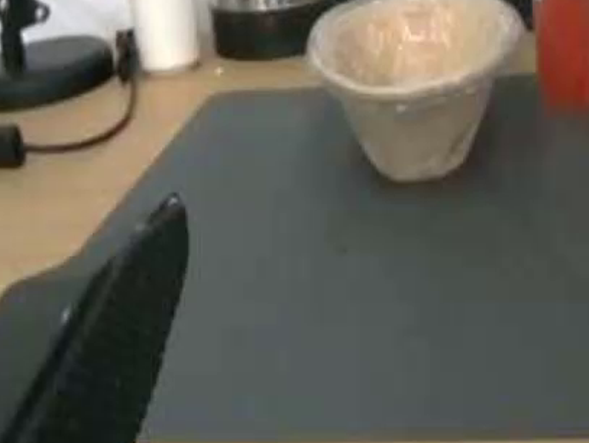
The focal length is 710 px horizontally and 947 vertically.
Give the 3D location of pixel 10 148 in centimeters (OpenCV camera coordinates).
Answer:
(-21.7, -4.4, 58.0)

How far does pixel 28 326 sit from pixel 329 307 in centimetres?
25.8

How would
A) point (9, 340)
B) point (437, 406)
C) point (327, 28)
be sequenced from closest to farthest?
point (9, 340)
point (437, 406)
point (327, 28)

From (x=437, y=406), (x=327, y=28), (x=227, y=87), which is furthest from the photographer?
(x=227, y=87)

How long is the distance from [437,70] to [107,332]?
0.47 m

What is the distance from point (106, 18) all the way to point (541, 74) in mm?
611

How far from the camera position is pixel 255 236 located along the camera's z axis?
42.6 centimetres

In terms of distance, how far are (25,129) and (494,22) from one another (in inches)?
16.87

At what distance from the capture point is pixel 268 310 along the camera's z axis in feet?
1.17

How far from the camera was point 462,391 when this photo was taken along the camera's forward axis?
0.28 m

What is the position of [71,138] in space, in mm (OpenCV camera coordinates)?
(-188, -55, 635)

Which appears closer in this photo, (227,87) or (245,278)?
(245,278)

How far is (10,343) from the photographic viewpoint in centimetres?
9.6

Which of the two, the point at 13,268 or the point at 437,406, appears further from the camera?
the point at 13,268

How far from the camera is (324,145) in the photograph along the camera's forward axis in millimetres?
532

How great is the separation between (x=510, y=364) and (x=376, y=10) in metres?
0.32

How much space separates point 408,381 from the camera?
0.967 ft

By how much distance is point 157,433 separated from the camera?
0.972ft

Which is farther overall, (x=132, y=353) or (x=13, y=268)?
(x=13, y=268)

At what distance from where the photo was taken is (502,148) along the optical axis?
19.01 inches

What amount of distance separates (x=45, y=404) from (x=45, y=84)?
2.212ft

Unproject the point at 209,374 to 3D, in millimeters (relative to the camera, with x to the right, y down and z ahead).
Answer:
(-35, 49, 321)

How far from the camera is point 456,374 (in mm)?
295
